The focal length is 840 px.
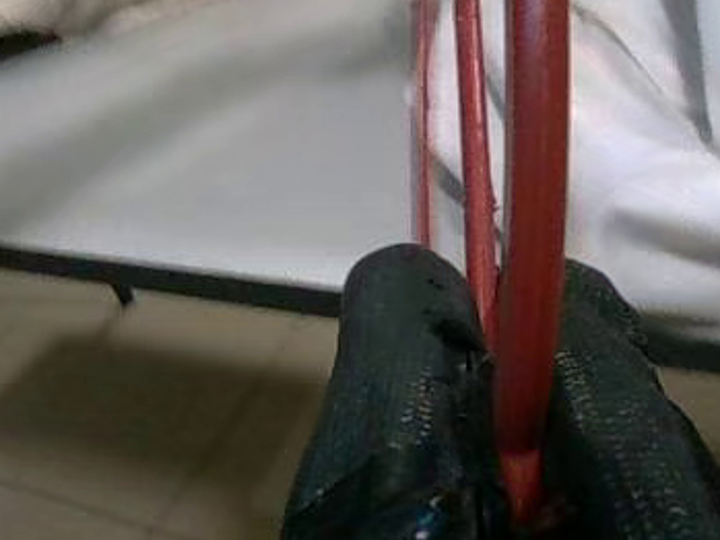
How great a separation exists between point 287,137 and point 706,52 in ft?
0.690

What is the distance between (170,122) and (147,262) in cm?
12.5

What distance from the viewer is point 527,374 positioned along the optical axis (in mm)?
63

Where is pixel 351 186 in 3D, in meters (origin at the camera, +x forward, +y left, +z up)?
(0.347, 0.003, 0.035)

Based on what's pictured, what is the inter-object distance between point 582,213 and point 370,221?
109 mm

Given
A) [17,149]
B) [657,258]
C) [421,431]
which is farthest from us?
[17,149]

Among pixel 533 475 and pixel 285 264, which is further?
pixel 285 264

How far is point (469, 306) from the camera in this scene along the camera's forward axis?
79 millimetres

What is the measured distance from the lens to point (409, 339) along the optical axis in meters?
0.069

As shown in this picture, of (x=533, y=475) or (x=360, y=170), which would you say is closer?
(x=533, y=475)

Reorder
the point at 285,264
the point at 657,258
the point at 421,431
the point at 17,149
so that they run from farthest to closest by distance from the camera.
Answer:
the point at 17,149 > the point at 285,264 > the point at 657,258 > the point at 421,431

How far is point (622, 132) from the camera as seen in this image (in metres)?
0.252

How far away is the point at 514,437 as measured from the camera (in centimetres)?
6.4

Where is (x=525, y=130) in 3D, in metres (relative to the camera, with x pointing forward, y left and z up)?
(0.057, -0.011, 0.010)

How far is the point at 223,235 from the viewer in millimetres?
339

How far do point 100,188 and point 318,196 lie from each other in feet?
0.371

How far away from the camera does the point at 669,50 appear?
0.879ft

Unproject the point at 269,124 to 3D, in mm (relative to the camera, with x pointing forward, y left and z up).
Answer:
(410, 44, 71)

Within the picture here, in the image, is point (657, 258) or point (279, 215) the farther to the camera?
point (279, 215)

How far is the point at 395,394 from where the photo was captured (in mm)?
63

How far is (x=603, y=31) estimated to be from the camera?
0.275m
